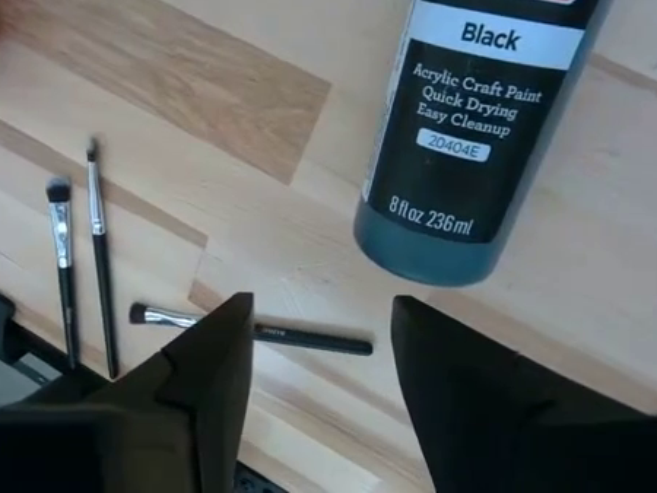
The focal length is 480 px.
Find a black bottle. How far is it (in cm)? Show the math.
Pixel: (476, 99)
Edges: (392, 70), (550, 139)
Span in pixels = √((550 − 392)² + (139 − 70)²) = 172 px
Physical span ≈ 4.6 cm
Distance = focal length × physical span ÷ span in pixels = 480 × 4.6 ÷ 172 = 12.8 cm
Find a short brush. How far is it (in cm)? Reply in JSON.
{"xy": [313, 340], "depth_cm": 22.6}
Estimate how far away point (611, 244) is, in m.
0.166
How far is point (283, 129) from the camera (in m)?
0.192
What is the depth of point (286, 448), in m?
0.273
